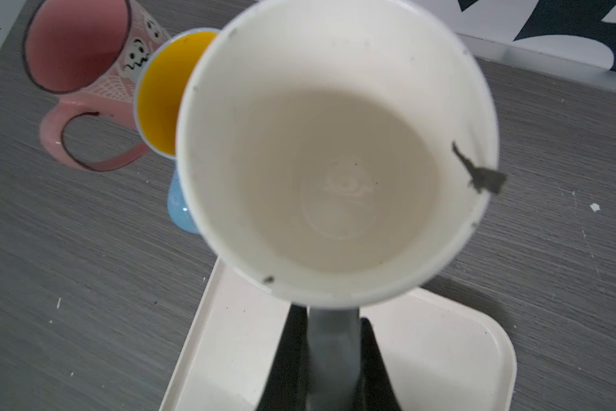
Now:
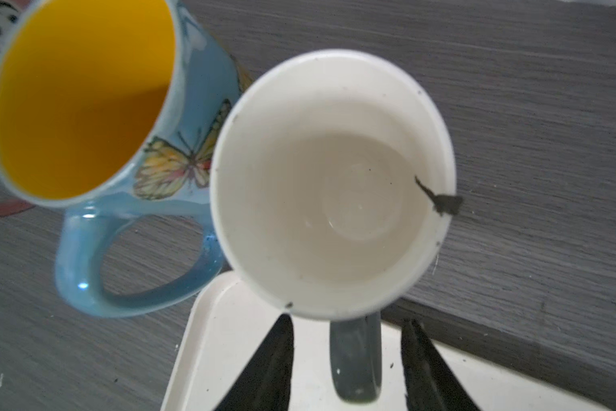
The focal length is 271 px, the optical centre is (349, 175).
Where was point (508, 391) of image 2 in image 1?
[429, 307]
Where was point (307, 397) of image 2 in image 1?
hidden
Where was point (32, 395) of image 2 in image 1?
[86, 313]
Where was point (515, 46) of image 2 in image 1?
hidden
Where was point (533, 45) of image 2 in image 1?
hidden
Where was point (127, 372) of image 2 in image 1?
[164, 296]
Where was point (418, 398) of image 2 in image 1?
on the gripper
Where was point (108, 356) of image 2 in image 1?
[149, 285]
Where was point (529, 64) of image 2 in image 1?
hidden
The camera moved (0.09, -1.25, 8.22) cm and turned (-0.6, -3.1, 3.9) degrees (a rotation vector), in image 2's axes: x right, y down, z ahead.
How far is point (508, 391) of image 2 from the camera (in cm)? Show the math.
Match in image 1: (429, 307)
Lens distortion: small, but non-square pixels can throw off triangulation
Depth by eye ≈ 14.9 cm
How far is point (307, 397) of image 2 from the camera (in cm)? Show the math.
Match in image 1: hidden, so can't triangulate
Depth by eye ≈ 16.8 cm
